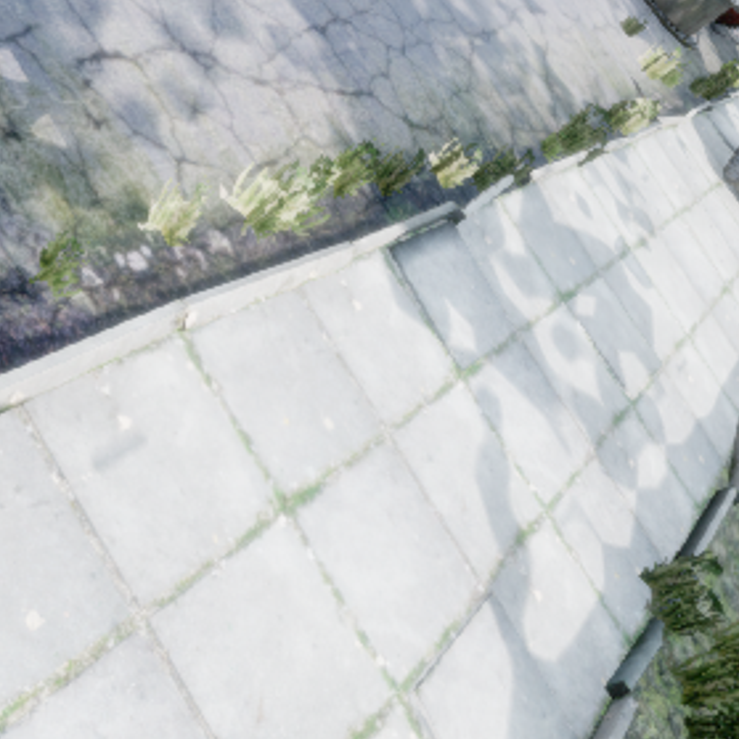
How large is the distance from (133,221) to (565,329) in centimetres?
402

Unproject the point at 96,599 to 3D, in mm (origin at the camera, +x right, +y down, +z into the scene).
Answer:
(-1051, 880, 3107)

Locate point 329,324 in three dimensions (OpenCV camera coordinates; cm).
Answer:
(-26, -26, 491)

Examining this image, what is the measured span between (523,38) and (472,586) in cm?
684

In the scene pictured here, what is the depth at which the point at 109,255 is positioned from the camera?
12.8 feet

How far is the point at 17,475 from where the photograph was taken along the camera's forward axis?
3074mm

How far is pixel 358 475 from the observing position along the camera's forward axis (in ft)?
14.8

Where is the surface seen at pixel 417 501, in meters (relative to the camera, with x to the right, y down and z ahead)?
(0.22, 0.73, 4.78)

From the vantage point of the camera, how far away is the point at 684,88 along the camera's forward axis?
13.7 metres

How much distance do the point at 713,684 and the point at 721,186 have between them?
27.9 ft

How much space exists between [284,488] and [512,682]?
5.41 ft

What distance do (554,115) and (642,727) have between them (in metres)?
6.08

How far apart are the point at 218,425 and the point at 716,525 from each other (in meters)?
4.64

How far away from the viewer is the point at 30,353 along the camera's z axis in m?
3.35

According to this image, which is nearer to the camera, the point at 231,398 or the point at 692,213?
the point at 231,398

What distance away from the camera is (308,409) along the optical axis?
4464mm

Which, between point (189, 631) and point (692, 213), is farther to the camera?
point (692, 213)

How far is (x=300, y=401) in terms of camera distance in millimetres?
4444

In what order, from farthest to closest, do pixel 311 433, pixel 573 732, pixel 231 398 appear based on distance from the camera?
1. pixel 573 732
2. pixel 311 433
3. pixel 231 398

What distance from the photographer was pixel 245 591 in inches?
144

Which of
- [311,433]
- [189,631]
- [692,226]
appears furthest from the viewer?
[692,226]

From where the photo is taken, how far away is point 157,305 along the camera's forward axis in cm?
399

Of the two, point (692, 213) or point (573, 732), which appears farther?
point (692, 213)
